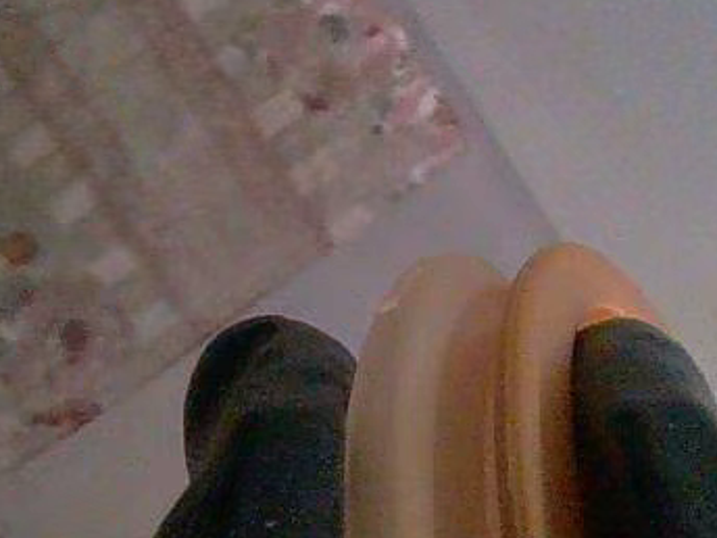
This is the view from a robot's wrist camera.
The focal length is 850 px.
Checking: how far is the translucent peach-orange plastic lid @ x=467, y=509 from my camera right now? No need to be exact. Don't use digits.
seven centimetres
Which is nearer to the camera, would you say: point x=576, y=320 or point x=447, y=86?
point x=576, y=320
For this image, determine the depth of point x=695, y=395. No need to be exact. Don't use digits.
seven centimetres
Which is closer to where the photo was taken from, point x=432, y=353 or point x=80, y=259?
point x=432, y=353
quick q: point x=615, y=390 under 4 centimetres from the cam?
no
